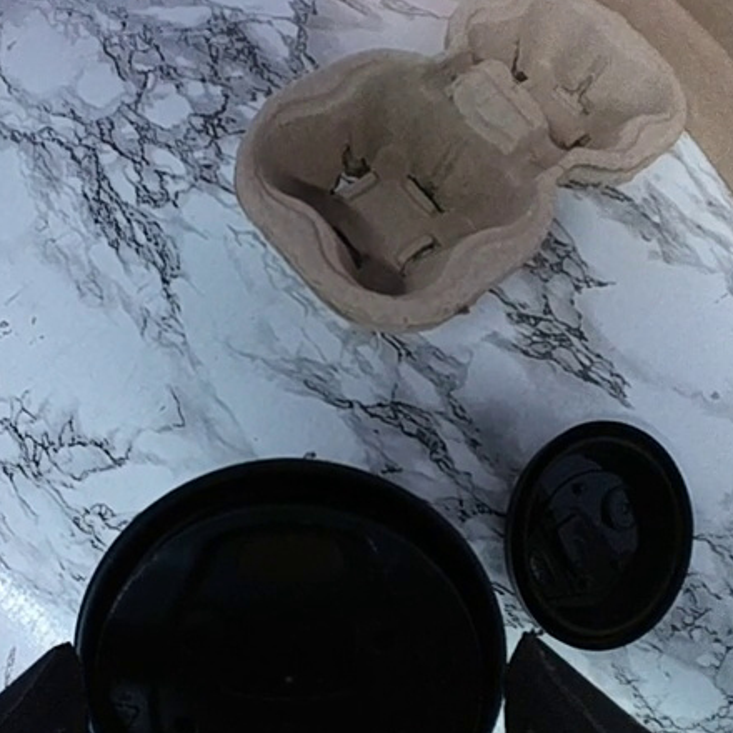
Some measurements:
Give the along-axis distance from the fingertip plane to the brown cup carrier near (400,174). Measure in cm.
Answer: ~19 cm
what sideways move puts the gripper in line with the brown cup carrier near (400,174)? Measure in cm.
Answer: 5 cm right
The gripper must shift which way to line up with the black lid near (600,507), left or right?
Answer: Right
on the wrist cam picture how far up or down is the brown cup carrier near (400,174) from where the fingers aim
Measure in cm.
Answer: 7 cm up
